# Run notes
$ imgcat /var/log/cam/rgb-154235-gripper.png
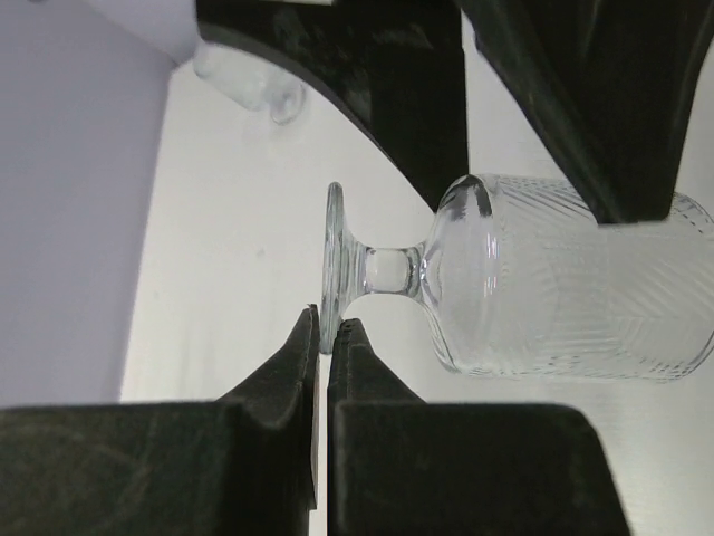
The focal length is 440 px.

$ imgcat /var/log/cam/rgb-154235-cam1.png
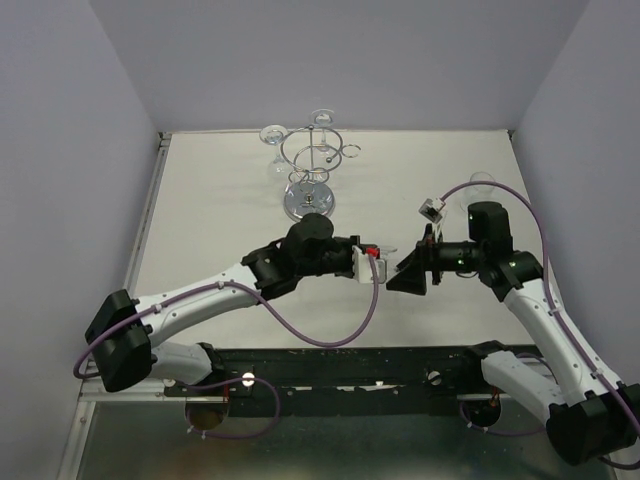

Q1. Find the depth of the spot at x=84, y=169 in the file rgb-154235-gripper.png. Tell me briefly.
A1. Depth: 62.4 centimeters.

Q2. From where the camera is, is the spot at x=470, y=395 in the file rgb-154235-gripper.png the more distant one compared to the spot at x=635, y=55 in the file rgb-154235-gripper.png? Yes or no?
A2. yes

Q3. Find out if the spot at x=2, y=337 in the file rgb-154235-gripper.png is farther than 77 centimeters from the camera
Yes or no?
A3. no

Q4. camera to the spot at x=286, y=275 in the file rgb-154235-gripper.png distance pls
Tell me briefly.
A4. Around 47.7 centimeters.

